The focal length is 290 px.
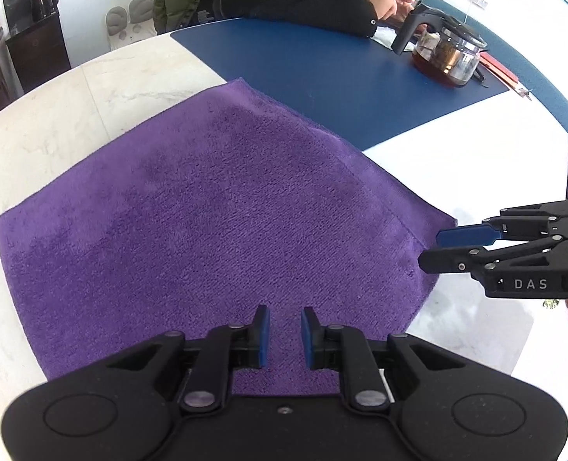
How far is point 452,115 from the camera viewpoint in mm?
374

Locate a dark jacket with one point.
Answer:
(279,2)

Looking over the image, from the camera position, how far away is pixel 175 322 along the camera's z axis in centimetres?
16.0

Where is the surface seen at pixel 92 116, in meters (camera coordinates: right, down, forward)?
(-0.206, -0.127, 0.244)

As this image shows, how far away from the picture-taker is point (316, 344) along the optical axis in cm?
10.1

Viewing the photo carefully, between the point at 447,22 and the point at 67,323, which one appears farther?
the point at 447,22

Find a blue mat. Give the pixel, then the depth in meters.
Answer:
(337, 76), 0.351 meters

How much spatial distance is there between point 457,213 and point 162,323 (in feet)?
0.933

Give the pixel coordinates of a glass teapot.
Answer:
[446,57]

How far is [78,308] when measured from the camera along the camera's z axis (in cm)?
14.9

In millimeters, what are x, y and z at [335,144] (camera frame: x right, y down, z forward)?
(50, -84, 268)

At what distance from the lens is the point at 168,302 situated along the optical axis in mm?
165

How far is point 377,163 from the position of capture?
27.1 centimetres

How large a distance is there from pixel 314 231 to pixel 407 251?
80mm

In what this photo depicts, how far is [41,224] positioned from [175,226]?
122 mm

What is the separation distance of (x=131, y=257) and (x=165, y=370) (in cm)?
12.4

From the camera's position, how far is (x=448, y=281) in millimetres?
216

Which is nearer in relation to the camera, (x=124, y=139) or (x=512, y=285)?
(x=512, y=285)

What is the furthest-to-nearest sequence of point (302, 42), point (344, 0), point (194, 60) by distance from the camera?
point (344, 0)
point (302, 42)
point (194, 60)

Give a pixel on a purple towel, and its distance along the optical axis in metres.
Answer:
(216,227), 0.194 metres

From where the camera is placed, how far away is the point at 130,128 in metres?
0.242
